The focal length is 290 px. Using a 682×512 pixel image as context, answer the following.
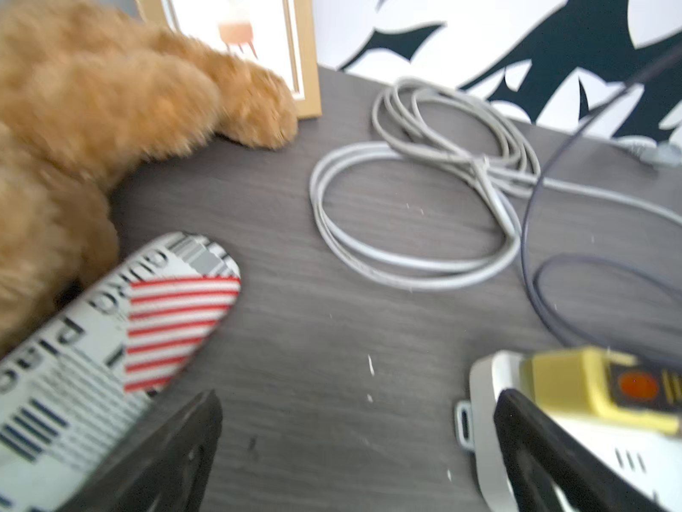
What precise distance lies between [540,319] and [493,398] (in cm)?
10.0

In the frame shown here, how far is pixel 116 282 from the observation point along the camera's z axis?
147 millimetres

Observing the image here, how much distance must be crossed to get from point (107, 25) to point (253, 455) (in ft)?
0.786

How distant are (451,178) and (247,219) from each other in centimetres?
20.2

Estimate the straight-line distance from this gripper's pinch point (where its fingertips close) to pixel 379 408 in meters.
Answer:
0.076

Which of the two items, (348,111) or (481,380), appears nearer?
(481,380)

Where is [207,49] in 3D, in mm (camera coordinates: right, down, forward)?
(-100, -146, 215)

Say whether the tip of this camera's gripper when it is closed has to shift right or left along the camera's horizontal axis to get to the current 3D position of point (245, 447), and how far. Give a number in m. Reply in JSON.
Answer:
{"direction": "left", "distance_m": 0.051}

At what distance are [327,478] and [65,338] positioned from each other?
0.432ft

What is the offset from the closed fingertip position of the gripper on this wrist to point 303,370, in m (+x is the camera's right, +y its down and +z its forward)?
(-0.026, 0.014, 0.072)

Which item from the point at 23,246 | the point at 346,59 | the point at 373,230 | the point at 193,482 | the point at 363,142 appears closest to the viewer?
the point at 193,482

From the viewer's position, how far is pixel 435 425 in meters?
0.161

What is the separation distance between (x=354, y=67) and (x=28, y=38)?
1.159 feet

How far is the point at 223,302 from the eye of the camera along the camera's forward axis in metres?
0.166

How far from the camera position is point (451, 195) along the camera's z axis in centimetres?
27.4

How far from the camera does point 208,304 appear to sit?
0.531ft

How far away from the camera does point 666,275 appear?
0.267m

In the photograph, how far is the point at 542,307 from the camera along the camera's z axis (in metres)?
0.217

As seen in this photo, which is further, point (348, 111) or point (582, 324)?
point (348, 111)

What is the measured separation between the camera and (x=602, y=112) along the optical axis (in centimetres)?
39.2

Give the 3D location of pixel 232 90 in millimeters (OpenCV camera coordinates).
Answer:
(-85, -122, 224)

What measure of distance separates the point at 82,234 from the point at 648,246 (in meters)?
0.476

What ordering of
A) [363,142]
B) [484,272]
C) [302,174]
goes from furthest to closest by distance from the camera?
[363,142]
[302,174]
[484,272]

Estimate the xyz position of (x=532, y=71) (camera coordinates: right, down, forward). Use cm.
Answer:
(27.0, -24.3, 38.3)

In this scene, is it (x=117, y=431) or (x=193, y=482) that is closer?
(x=193, y=482)

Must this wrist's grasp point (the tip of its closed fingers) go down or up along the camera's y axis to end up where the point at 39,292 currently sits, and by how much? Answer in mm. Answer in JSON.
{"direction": "up", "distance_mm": 34}

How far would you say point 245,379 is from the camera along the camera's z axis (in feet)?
0.530
